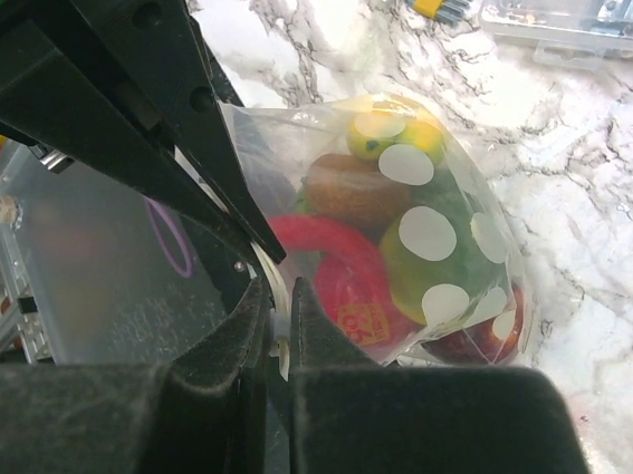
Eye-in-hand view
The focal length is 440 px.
From the surface at <537, 94>, how far is the surface at <459, 224> in cm? about 18.7 centimeters
From the surface at <170, 327>, how far is the surface at <275, 181> in cm? about 40.1 centimeters
From the surface at <478, 248>, how far is the surface at <623, 332> in cm? about 17.6 centimeters
What's the camera-distance offset of the surface at <623, 332> beyond the surface at <478, 248> in cm? about 9.4 centimeters
Estimate depth: the surface at <619, 387>. Report lengths in cm. about 31.4 centimeters
Order the surface at <170, 327> and the surface at <275, 181> by distance to the camera: which is closest? the surface at <275, 181>
Nearer to camera: the surface at <537, 94>, or the surface at <459, 224>? the surface at <459, 224>
